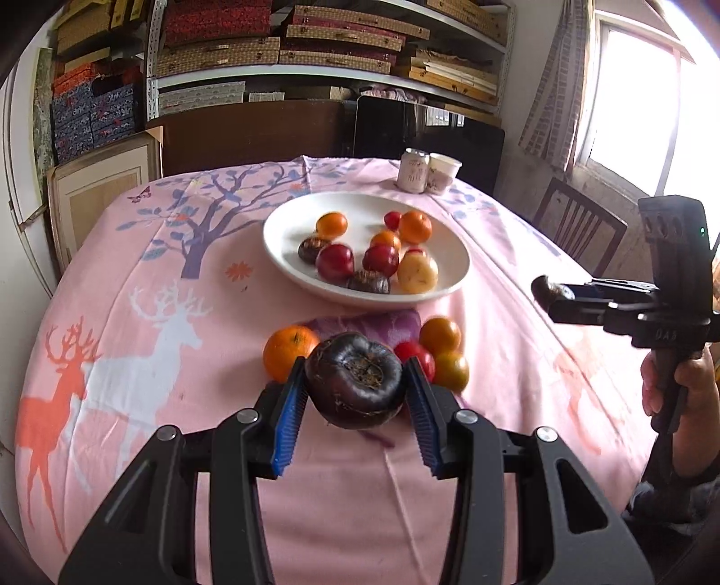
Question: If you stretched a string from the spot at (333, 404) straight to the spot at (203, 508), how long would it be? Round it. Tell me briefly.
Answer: Roughly 13 centimeters in a straight line.

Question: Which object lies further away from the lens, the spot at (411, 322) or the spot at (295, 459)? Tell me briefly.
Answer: It's the spot at (411, 322).

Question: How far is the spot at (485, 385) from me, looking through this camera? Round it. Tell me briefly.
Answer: I'd say 23 centimeters.

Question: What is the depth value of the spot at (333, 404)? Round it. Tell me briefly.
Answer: Somewhere near 10 centimeters.

